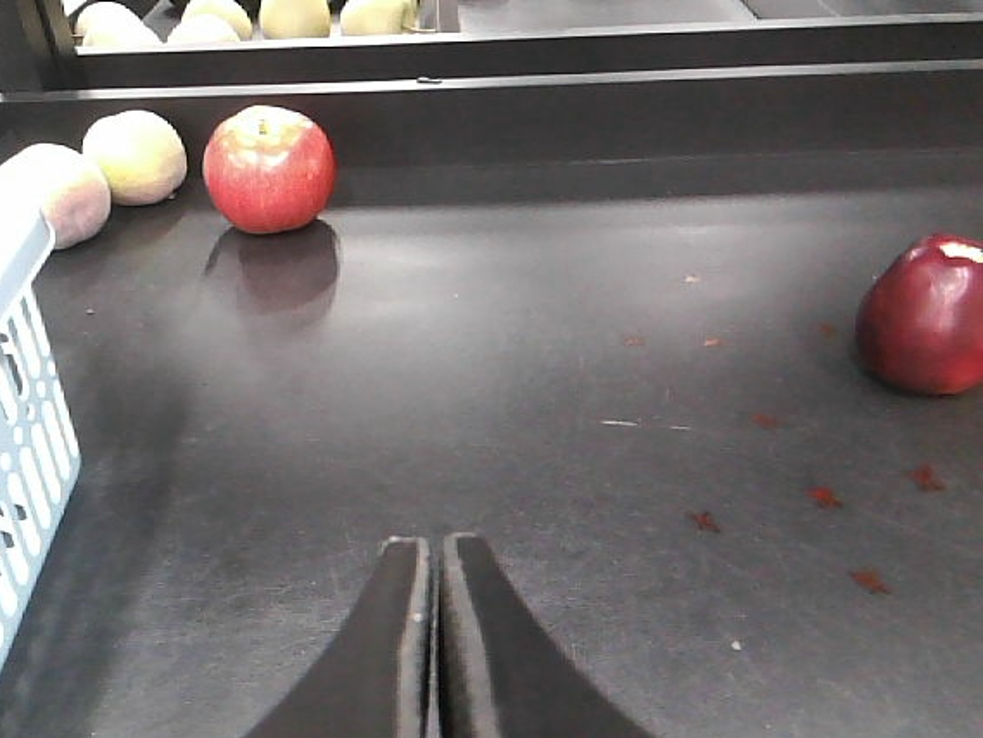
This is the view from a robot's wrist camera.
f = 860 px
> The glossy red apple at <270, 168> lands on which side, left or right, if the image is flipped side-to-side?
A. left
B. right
B. right
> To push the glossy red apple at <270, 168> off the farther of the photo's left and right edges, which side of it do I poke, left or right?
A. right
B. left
B. left
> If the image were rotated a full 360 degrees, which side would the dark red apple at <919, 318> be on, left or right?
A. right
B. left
A. right
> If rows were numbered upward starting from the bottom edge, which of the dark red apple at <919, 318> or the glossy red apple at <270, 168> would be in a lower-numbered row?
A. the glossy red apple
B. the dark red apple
B. the dark red apple
